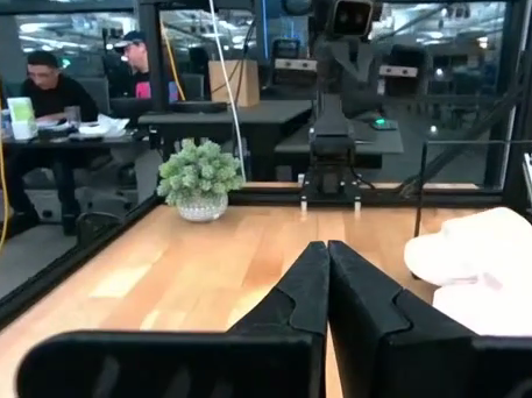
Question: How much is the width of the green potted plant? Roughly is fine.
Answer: 0.12 metres

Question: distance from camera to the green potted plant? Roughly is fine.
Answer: 0.64 metres

